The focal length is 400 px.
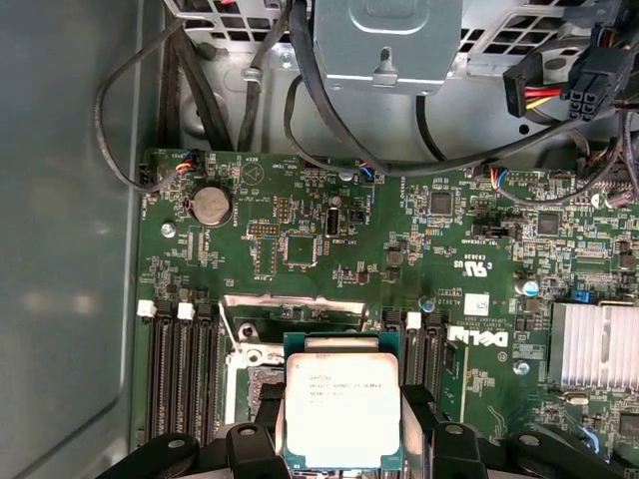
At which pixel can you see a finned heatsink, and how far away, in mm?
[599,345], 200 mm

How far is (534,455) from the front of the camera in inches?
3.78

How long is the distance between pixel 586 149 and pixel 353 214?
0.127 meters

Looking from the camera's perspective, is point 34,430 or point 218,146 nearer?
point 34,430

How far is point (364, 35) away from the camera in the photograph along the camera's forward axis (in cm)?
12.9

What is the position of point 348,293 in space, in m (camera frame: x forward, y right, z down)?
(0.213, 0.016, 0.027)

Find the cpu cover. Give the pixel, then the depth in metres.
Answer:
(291, 304), 0.213 metres

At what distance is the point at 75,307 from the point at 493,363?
207 mm

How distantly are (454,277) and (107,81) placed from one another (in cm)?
19.4

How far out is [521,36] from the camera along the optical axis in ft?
0.641

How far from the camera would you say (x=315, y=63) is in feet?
0.451

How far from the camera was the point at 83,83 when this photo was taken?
6.46 inches

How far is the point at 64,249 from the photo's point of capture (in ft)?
0.519

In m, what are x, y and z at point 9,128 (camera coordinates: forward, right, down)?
(0.127, -0.101, -0.038)

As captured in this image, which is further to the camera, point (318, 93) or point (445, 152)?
point (445, 152)

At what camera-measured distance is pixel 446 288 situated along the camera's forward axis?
0.695 ft

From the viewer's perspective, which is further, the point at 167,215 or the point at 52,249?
the point at 167,215

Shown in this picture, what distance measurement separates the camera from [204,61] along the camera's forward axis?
0.230 m

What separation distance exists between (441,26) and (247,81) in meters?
0.127
